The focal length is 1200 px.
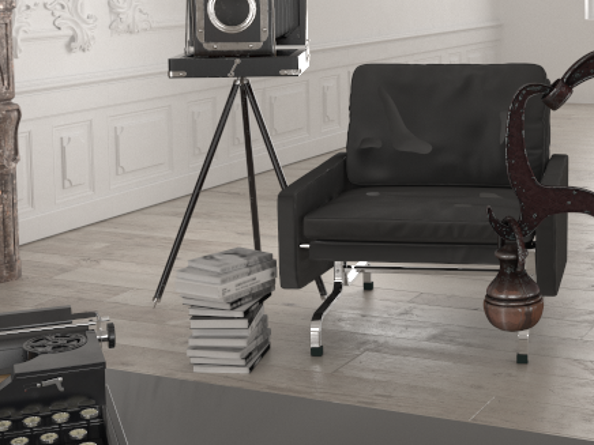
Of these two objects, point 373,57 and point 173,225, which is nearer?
point 173,225

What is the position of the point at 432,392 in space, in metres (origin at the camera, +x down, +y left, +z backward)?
(0.54, -0.44, -3.94)

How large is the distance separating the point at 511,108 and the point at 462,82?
4136mm

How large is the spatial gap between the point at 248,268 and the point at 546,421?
1.16 m

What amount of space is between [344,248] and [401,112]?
85 centimetres

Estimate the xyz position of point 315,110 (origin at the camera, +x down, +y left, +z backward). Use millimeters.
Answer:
(-802, -129, -8712)

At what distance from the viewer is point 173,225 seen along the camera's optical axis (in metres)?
6.62

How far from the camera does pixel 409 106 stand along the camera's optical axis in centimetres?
484

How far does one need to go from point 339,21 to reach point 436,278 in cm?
403

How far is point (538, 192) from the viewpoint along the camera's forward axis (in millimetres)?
728

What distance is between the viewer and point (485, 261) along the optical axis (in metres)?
4.08

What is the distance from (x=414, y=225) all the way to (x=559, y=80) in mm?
3405

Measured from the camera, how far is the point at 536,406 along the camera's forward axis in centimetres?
377

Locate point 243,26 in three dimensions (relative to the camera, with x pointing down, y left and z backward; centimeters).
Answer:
(-77, 21, -472)

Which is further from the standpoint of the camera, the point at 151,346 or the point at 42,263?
the point at 42,263

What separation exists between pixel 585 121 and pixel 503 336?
610 centimetres

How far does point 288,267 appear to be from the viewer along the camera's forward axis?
14.0ft

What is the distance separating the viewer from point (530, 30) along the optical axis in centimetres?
1166

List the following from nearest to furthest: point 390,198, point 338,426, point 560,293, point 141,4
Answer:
point 338,426
point 390,198
point 560,293
point 141,4

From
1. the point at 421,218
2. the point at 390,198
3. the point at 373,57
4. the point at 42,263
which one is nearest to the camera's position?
the point at 421,218

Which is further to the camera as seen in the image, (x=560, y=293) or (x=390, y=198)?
(x=560, y=293)

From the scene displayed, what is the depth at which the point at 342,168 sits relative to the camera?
4875mm

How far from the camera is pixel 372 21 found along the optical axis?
30.8 ft
